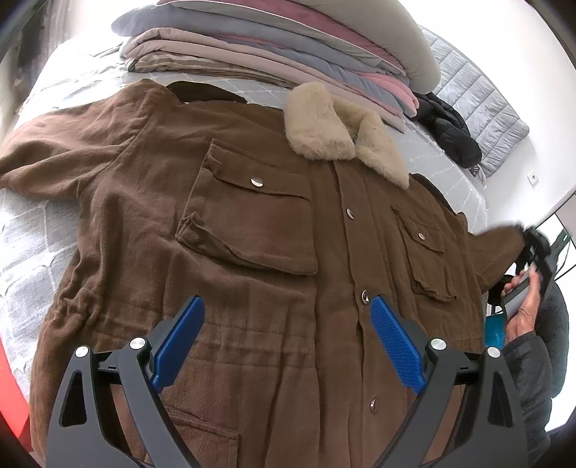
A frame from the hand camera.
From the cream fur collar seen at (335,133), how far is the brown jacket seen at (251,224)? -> 24.3 cm
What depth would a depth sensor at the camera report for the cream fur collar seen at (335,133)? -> 35.8 cm
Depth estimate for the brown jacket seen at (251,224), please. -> 22.5 cm
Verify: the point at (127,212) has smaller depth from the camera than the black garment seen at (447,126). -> Yes
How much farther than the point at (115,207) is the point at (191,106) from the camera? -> 13.3 cm
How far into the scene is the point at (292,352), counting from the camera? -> 17.0 cm
